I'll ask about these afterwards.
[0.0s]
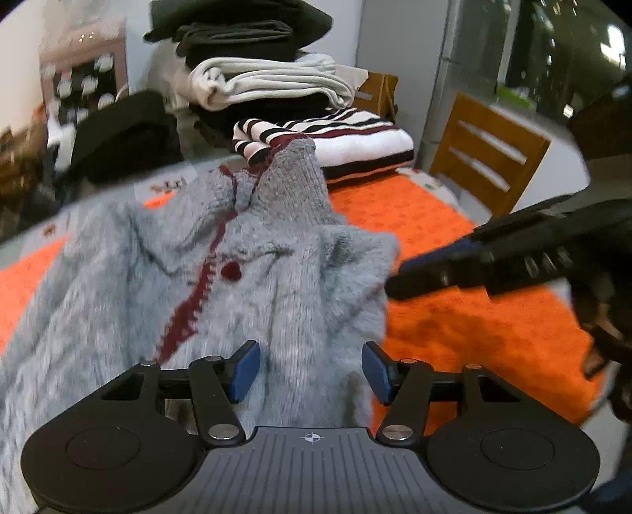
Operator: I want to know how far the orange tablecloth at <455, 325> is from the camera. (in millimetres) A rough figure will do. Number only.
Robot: 242
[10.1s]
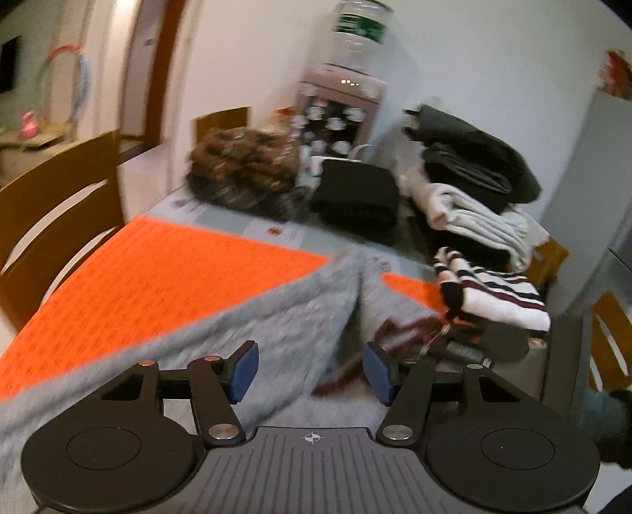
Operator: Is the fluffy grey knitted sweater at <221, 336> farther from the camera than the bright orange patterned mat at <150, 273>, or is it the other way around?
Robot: bright orange patterned mat
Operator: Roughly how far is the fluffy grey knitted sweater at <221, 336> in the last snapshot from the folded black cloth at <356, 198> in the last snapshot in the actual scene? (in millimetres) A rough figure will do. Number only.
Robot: 378
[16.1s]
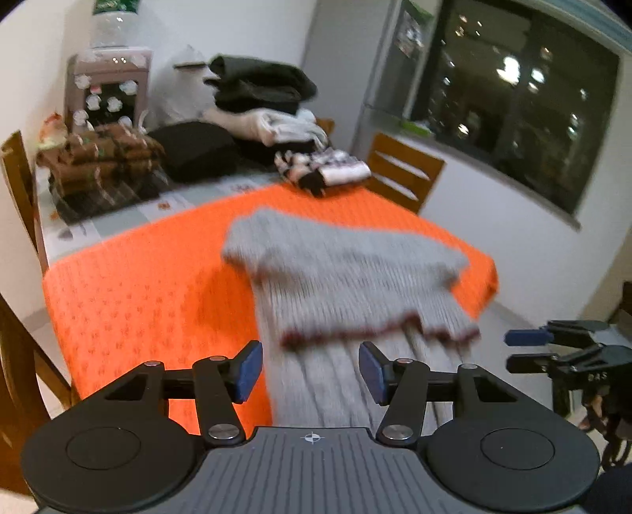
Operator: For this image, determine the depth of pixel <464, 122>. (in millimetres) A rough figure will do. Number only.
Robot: 1604
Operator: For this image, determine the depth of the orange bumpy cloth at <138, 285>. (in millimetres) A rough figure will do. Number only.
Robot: 318
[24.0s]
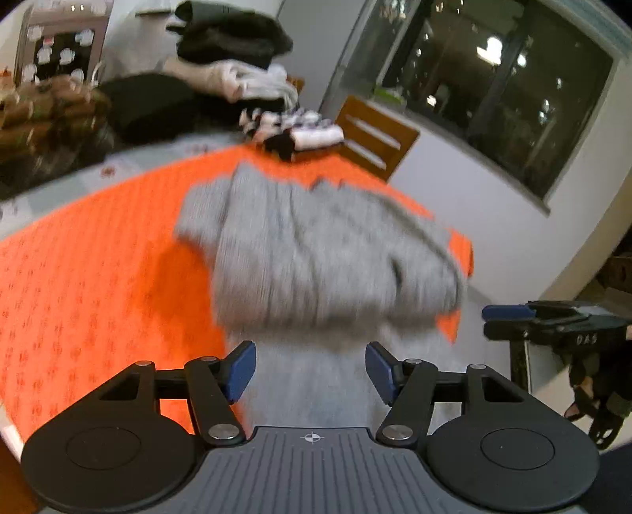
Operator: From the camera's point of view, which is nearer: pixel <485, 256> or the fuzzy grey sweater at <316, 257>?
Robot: fuzzy grey sweater at <316, 257>
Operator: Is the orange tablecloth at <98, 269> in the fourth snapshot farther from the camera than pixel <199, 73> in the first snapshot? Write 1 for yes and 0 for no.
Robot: 0
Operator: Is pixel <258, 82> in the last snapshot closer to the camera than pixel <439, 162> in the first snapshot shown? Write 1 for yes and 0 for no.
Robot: 1
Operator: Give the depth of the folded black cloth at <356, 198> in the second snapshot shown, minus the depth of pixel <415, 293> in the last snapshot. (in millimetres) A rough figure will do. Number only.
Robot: 281
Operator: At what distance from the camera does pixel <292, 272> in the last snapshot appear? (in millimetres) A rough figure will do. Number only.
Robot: 215
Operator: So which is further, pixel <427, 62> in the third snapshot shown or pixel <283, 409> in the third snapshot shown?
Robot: pixel <427, 62> in the third snapshot shown
